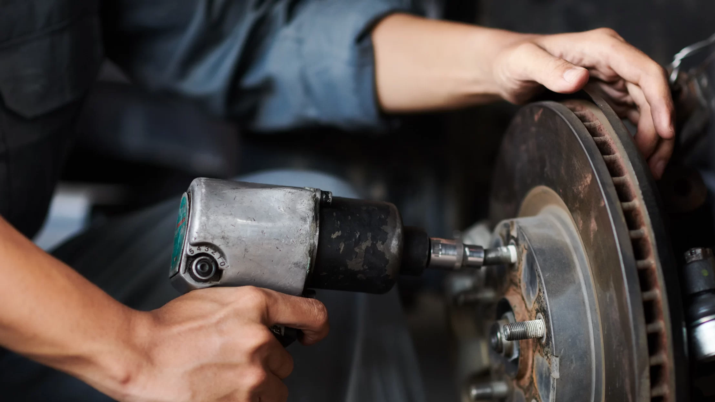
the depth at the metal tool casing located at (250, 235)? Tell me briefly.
About 54 centimetres from the camera.
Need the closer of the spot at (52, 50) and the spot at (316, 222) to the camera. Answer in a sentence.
The spot at (316, 222) is closer.
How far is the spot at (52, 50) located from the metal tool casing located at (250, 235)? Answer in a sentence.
They're about 31 centimetres apart.
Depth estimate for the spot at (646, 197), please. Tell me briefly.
About 51 centimetres from the camera.
